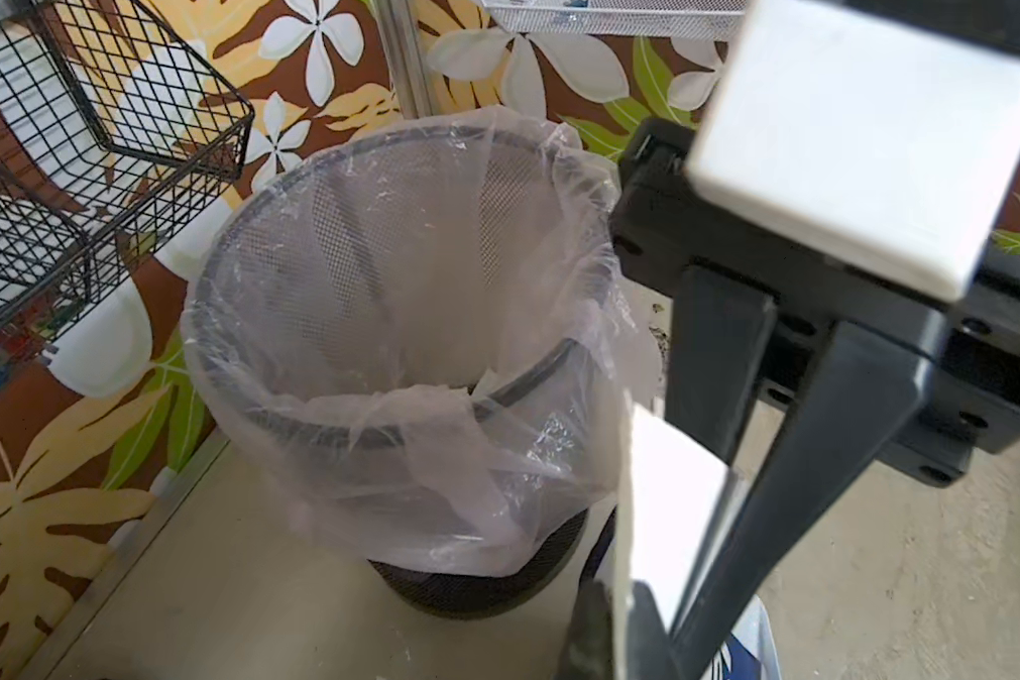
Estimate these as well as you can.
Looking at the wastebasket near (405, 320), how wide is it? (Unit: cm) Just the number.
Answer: 20.1
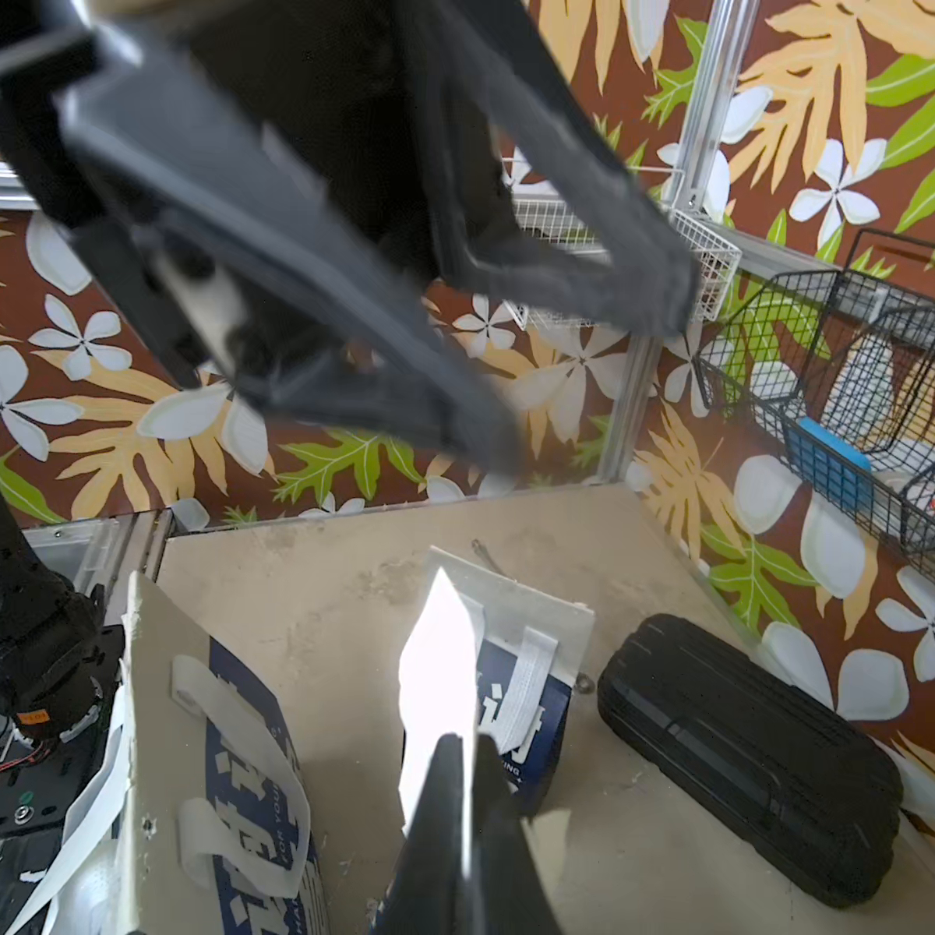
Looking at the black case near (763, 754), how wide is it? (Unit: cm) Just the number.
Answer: 14.5
